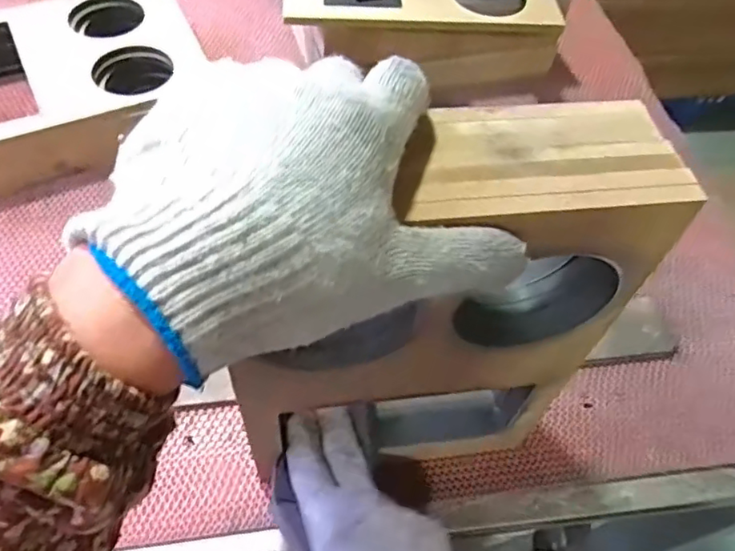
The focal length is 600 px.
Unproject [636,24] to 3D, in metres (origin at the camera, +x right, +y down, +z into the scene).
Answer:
(0.823, -0.766, 1.823)

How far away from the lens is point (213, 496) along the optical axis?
42.9 cm

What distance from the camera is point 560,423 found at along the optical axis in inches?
18.79

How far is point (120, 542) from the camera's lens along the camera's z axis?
0.402 metres

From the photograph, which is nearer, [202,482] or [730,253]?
[202,482]

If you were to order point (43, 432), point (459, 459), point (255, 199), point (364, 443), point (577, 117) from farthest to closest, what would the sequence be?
point (459, 459), point (364, 443), point (577, 117), point (255, 199), point (43, 432)

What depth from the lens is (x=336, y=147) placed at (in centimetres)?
19.3

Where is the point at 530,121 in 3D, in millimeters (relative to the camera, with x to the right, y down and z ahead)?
(69, -66, 254)

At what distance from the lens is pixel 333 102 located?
20.1cm

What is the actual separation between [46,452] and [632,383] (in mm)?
463

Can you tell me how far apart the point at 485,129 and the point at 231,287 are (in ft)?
0.452

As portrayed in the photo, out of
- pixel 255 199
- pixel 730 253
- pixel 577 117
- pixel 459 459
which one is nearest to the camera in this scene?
pixel 255 199

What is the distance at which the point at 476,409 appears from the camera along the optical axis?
42.3 centimetres

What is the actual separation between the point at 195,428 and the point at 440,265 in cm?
31.2

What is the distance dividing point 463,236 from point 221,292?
3.73 inches

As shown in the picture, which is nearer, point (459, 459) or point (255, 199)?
point (255, 199)

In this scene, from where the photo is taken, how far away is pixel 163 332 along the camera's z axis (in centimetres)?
15.6

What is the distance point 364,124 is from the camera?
0.201m

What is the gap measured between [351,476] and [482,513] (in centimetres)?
12.1

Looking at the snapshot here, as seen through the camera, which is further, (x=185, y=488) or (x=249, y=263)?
(x=185, y=488)

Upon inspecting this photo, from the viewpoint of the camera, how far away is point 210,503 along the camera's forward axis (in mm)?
426

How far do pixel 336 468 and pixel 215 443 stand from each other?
0.117 meters

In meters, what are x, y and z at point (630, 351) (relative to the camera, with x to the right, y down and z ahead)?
(0.221, 0.064, 0.503)
